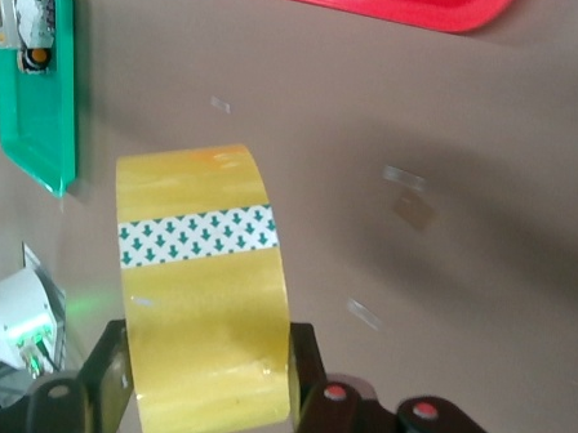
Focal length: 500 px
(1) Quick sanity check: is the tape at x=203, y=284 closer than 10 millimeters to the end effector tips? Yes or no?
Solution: No.
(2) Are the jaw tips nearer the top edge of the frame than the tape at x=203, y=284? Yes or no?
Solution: No.
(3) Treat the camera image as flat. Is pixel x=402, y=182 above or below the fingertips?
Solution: Above.
